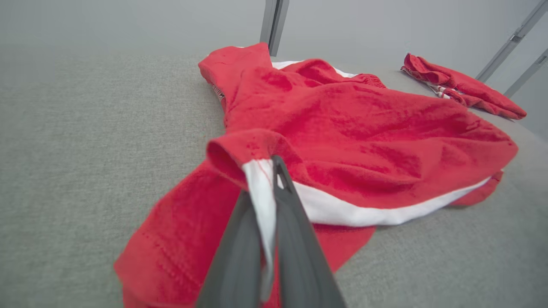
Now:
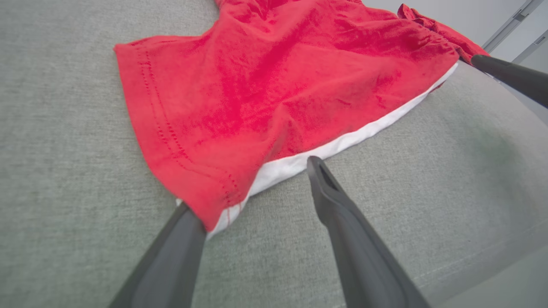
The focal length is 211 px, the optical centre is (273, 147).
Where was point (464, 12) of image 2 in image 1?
[461, 40]
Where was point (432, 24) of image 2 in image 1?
[449, 78]
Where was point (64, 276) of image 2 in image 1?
out of view
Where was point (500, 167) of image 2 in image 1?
out of view
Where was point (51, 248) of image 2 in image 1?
out of view
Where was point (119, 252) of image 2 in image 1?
out of view
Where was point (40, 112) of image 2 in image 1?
out of view
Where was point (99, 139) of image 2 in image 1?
out of view
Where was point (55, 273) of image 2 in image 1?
out of view
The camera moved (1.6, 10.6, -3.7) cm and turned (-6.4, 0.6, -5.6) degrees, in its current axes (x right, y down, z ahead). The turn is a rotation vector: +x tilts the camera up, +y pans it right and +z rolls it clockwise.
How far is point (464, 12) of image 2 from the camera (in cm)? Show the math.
In image 1: (461, 40)
Lens distortion: too large to triangulate
Depth by eye ≈ 80.7 cm
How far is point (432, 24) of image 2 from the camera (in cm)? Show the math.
In image 1: (449, 78)
Lens distortion: too large to triangulate
Depth by eye ≈ 39.1 cm
